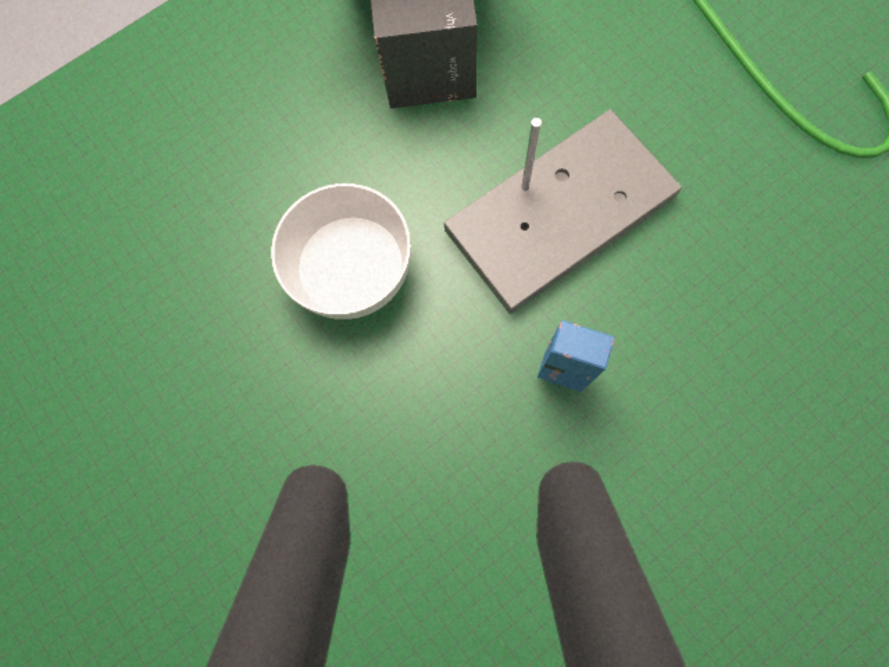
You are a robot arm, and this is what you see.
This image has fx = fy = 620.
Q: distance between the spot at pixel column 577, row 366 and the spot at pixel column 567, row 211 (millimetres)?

108

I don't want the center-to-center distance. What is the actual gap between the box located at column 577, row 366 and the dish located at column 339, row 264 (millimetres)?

85

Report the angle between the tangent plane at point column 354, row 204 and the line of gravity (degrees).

17

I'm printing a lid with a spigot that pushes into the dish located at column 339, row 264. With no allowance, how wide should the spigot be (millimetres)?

73

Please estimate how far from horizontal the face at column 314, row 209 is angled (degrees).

78

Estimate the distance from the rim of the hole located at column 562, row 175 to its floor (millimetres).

5

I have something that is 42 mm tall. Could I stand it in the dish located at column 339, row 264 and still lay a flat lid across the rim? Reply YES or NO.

NO

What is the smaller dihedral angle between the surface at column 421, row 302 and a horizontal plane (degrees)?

0

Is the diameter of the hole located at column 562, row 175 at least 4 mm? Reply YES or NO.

YES

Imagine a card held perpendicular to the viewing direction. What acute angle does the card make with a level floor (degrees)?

15

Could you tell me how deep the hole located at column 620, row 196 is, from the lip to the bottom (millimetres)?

3

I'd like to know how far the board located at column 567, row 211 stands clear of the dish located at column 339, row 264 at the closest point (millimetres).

24

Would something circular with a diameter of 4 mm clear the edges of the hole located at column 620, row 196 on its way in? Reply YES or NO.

YES

